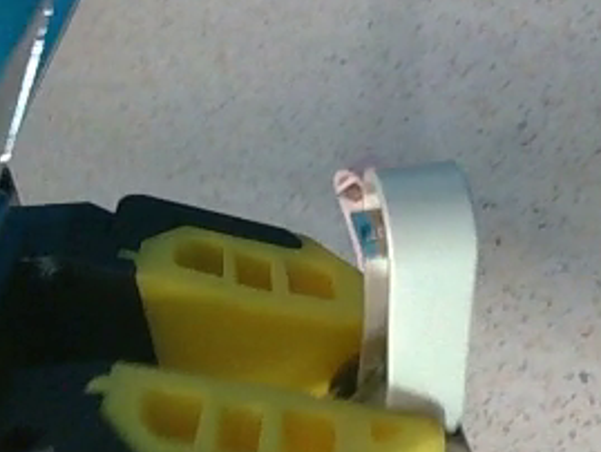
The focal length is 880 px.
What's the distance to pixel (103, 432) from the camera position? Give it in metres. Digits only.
0.146

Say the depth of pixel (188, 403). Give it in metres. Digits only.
0.157

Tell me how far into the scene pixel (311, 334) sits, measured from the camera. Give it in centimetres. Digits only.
18.4

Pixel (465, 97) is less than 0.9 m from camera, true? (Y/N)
Y

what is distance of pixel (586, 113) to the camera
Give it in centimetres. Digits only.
35.8

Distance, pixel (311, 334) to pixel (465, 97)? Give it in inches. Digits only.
9.9

